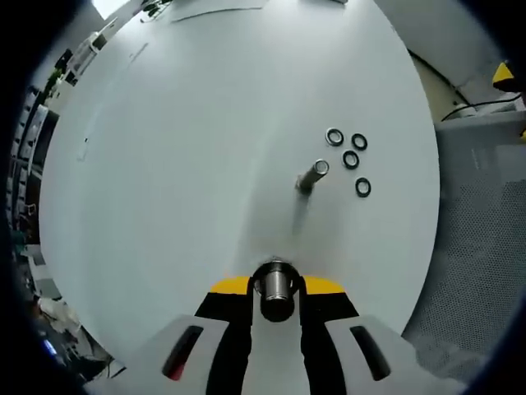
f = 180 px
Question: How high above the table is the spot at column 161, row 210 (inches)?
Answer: around 0.0 inches

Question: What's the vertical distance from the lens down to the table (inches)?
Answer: around 6.2 inches

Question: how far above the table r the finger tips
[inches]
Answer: around 1.1 inches

